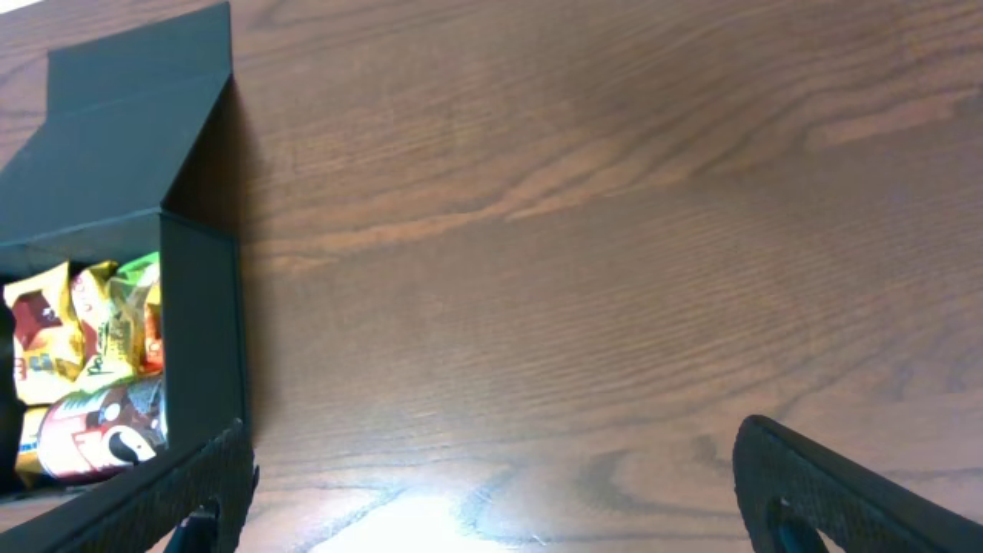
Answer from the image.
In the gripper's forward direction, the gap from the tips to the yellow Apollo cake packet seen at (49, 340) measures 0.256 m.
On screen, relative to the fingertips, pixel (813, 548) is lower.
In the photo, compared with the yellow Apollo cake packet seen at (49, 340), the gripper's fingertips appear lower.
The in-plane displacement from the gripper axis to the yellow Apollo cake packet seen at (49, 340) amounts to 0.344 m to the left and 0.137 m down.
